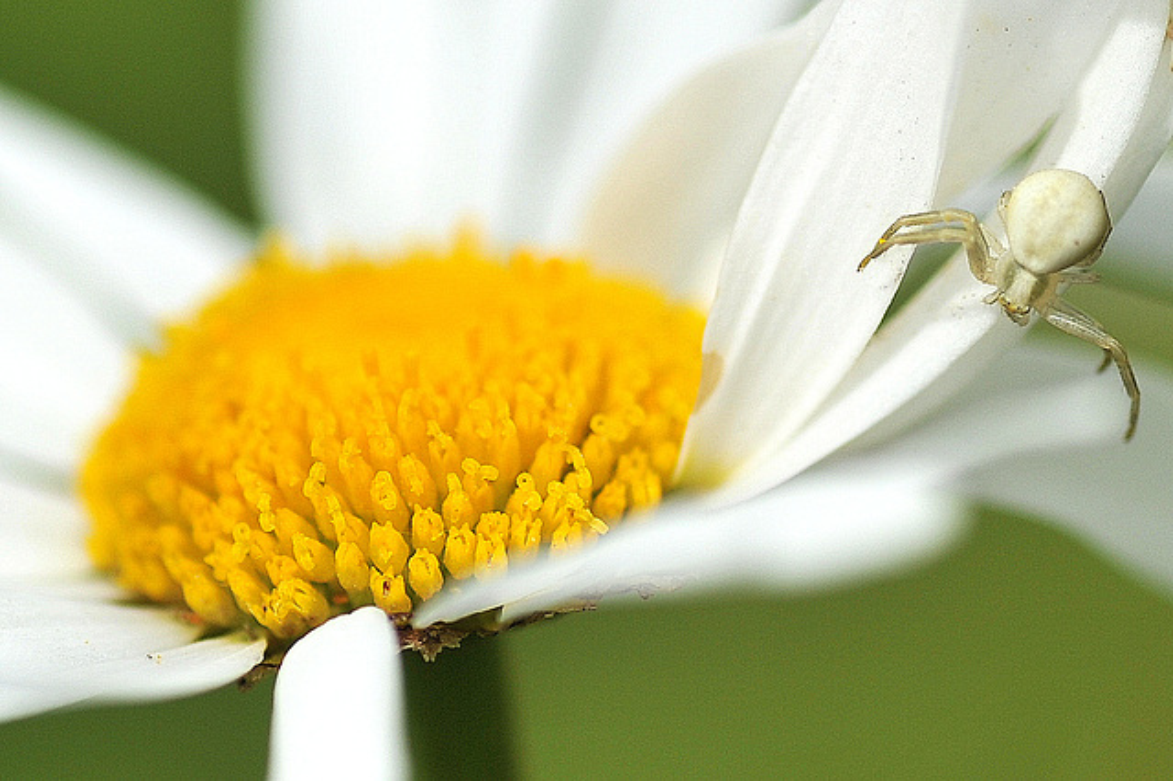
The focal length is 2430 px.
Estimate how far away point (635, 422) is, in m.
0.063
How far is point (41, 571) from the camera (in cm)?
7.0
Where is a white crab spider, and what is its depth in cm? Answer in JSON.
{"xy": [1032, 257], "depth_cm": 5.6}
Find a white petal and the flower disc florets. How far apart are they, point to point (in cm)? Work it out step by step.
White petal: pixel (735, 547), depth: about 4.6 cm
Flower disc florets: pixel (385, 433), depth: about 6.3 cm
Offset across the image: about 0.8 cm
Depth offset = 6.3 - 4.6 = 1.7 cm
Distance = sqrt(offset across the image^2 + depth offset^2) = sqrt(0.8^2 + 1.7^2) = 1.9 cm
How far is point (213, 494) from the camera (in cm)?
6.5
